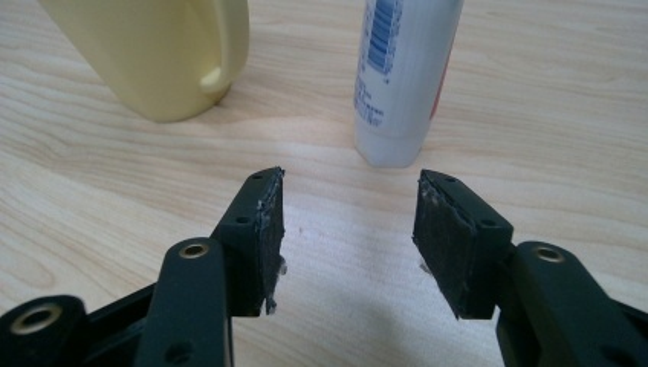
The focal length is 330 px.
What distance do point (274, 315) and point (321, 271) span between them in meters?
0.026

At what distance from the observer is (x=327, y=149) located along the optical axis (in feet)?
0.602

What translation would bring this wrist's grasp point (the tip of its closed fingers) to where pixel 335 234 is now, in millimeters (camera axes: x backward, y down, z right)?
(-40, 17, -3)

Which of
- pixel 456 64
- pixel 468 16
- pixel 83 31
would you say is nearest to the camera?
pixel 83 31

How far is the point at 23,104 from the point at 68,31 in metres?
0.101

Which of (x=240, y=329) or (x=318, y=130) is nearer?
(x=240, y=329)

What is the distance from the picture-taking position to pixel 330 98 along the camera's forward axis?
208 mm

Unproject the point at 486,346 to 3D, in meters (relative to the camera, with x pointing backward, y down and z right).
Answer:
(-0.124, 0.061, 0.061)

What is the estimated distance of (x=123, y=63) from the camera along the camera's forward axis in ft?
0.533

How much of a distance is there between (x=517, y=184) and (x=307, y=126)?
0.377 ft

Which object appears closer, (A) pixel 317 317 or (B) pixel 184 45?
(A) pixel 317 317

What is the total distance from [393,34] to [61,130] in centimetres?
20.3

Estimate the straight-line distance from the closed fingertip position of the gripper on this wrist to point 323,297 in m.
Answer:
0.048

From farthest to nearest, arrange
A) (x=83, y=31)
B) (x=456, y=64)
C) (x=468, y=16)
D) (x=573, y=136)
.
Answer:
(x=468, y=16) > (x=456, y=64) > (x=573, y=136) > (x=83, y=31)

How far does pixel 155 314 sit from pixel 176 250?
0.018 metres

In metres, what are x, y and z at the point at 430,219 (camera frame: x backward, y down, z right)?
(-0.095, 0.010, 0.031)

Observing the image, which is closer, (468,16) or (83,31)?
(83,31)

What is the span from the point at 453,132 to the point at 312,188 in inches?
3.41

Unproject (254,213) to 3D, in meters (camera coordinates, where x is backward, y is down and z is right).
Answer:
(-0.079, 0.007, -0.016)

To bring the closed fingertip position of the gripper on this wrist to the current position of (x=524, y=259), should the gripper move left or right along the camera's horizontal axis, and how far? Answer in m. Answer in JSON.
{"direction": "right", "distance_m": 0.032}

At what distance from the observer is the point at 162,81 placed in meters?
0.174

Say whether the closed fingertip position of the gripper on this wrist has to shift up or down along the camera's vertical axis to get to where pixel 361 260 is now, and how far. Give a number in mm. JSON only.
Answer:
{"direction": "down", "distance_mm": 27}

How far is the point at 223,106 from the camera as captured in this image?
0.208 m

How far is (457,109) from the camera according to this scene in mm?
198

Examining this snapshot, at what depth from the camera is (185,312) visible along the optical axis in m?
0.053

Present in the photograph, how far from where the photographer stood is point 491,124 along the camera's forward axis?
0.189 metres

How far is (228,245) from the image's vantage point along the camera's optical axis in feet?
0.244
